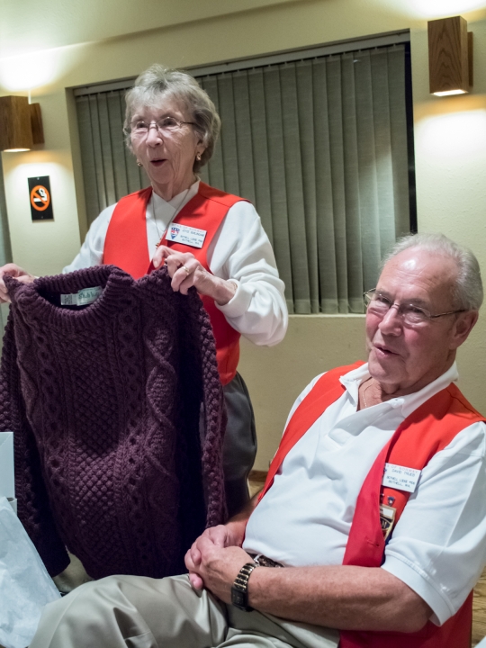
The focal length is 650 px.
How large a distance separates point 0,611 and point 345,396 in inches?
34.5

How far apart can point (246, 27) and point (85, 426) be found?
8.69 ft

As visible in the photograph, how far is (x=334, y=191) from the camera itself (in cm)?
355

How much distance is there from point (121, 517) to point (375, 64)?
2.73 m

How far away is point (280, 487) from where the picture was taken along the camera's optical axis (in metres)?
1.53

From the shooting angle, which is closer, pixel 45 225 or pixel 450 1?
pixel 450 1

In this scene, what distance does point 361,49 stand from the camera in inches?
131

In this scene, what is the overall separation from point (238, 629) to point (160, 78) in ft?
4.77

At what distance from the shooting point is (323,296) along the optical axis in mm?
3660

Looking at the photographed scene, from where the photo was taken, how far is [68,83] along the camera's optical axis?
393 cm

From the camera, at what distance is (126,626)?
4.18ft

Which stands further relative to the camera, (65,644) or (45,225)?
(45,225)

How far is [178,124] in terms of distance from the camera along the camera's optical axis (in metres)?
1.86

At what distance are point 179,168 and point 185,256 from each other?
1.75 ft

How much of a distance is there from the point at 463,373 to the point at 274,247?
1234mm

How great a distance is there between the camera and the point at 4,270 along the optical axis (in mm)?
1604

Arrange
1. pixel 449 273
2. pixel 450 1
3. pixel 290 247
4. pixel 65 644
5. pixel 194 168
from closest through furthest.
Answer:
pixel 65 644, pixel 449 273, pixel 194 168, pixel 450 1, pixel 290 247

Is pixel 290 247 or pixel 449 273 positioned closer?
pixel 449 273

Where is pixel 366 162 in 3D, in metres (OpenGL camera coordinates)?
(0.65, 0.85, -3.45)

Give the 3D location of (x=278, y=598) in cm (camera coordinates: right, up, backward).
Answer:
(7, -54, -129)

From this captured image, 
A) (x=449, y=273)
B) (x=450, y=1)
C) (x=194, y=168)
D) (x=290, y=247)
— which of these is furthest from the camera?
(x=290, y=247)

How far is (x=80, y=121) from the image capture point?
406cm

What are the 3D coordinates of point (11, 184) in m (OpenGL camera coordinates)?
(-1.48, 0.90, -4.20)
